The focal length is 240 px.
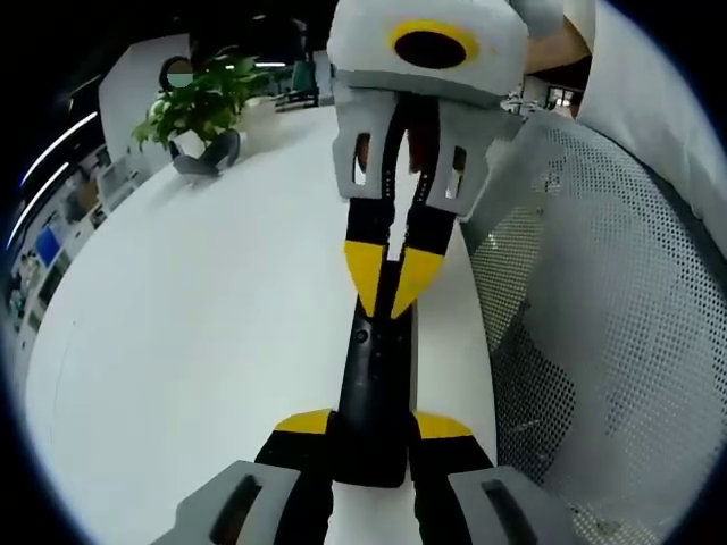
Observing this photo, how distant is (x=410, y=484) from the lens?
0.329 ft

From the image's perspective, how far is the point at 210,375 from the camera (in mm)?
139

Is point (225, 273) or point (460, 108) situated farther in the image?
point (225, 273)

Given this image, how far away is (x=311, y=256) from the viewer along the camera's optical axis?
216 millimetres

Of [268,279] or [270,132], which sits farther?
[270,132]

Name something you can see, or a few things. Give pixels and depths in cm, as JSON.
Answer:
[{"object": "remote", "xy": [373, 392], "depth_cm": 13.3}]

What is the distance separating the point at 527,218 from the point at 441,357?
0.15 m

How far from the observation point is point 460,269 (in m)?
0.20

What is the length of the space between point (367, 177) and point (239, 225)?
218 mm

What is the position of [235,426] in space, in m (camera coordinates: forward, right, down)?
(0.118, -0.090, 0.087)

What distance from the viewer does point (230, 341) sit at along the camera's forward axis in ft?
0.52

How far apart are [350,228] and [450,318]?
9.7cm

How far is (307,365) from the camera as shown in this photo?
15.0cm

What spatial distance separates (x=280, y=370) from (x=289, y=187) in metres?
0.27

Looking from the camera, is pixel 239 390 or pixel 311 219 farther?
pixel 311 219

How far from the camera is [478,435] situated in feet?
0.38

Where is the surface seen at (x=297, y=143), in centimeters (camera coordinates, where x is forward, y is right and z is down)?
(48.6, -19.2, -36.6)

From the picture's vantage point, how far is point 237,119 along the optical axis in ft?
1.24
